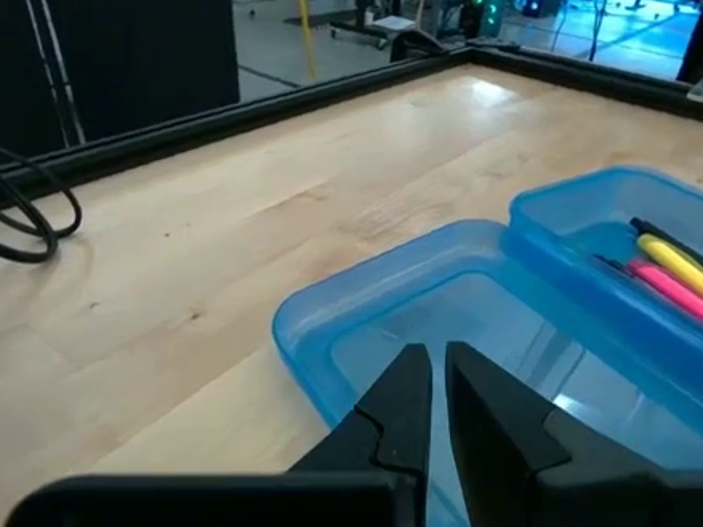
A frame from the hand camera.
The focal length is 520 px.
By my estimate, point (537, 418) is 0.070 m from the camera.
By my estimate, point (172, 8) is 2.080 m from the camera.
By my estimate, point (453, 330) is 0.257 m from the camera.
By my estimate, point (197, 390) is 0.227 m from the camera.
By my estimate, point (135, 95) is 2.052 m from the camera.
